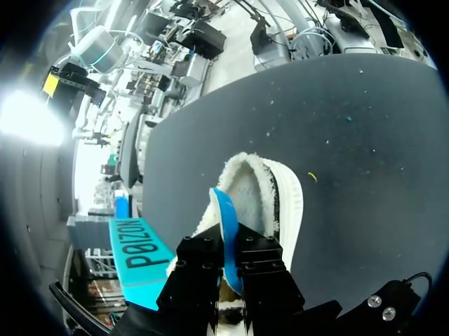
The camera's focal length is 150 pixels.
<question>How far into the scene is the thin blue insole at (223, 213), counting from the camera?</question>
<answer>~10 cm</answer>
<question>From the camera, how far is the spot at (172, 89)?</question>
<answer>~182 cm</answer>
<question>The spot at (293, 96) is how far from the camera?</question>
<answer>~15 cm</answer>
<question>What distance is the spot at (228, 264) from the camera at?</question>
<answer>~9 cm</answer>
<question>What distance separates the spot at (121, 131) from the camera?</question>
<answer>~304 cm</answer>
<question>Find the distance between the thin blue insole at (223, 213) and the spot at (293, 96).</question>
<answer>~15 cm</answer>
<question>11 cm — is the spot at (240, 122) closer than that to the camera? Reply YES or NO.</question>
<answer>NO</answer>
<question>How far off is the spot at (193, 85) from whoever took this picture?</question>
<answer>~167 cm</answer>
